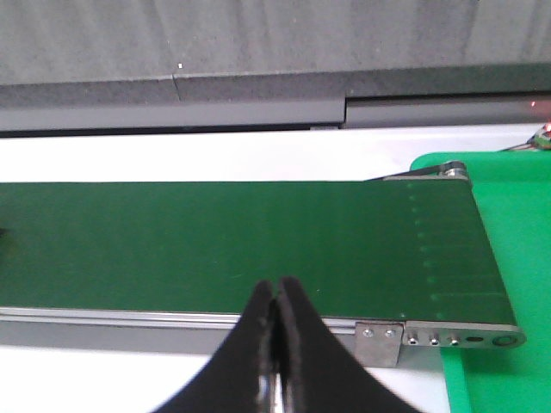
Question: Starting from the centre of the picture, which direction leads toward the bright green tray at [508, 380], left or right?
Answer: right

Question: Turning the picture 90 degrees anticlockwise into portrait, which half would hold the metal bracket at [377, 337], the top or bottom?
Answer: top

Question: For the metal bracket at [377, 337] to switch to the other side of the gripper, must it move left or right in the camera's view?
Answer: left

